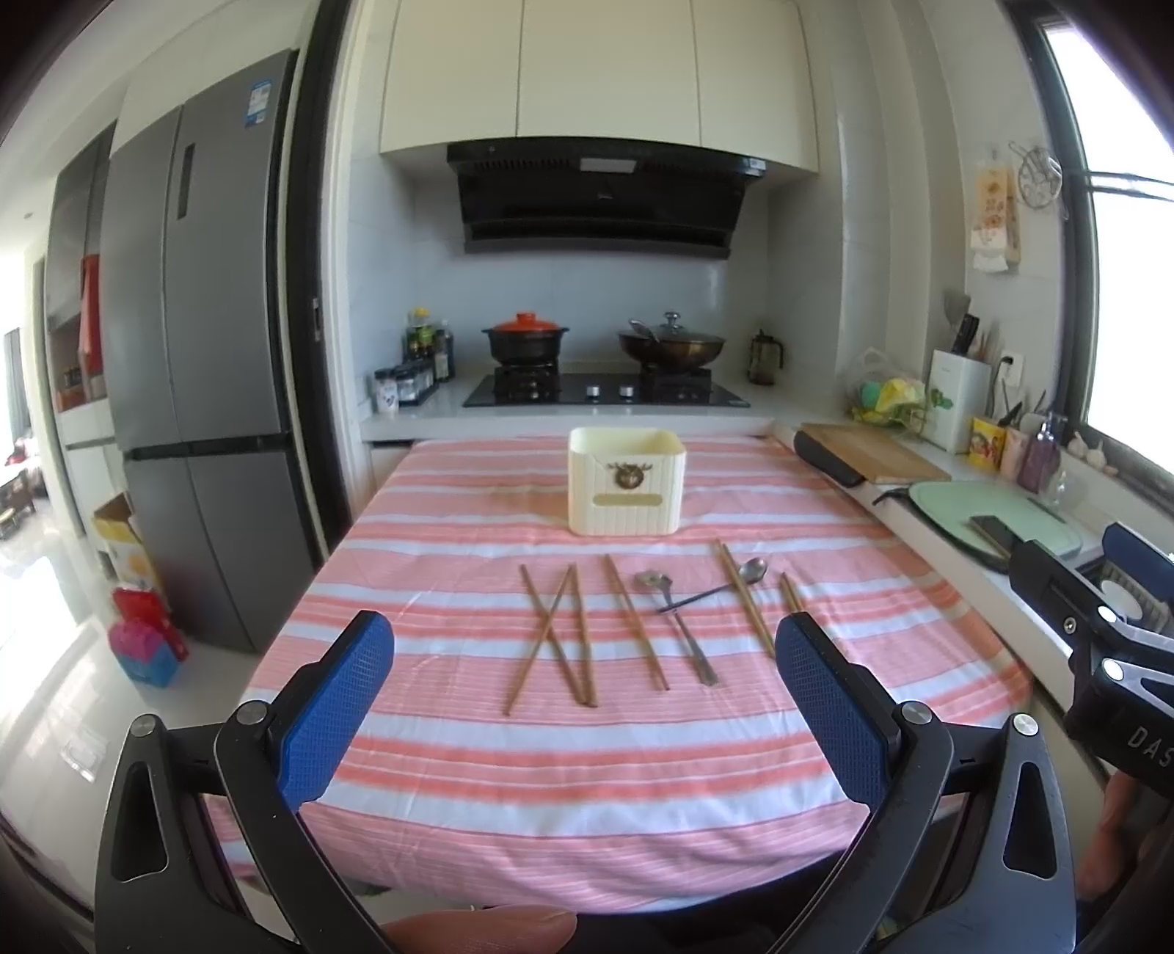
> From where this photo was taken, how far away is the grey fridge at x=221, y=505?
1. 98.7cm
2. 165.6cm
1.
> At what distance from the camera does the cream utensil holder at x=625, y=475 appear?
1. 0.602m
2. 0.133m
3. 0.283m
1.
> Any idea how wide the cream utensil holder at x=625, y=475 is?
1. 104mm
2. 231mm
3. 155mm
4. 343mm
3.
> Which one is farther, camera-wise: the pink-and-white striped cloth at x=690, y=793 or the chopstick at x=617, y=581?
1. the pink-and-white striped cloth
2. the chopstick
2.
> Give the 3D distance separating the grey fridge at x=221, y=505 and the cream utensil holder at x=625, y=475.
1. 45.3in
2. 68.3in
1.
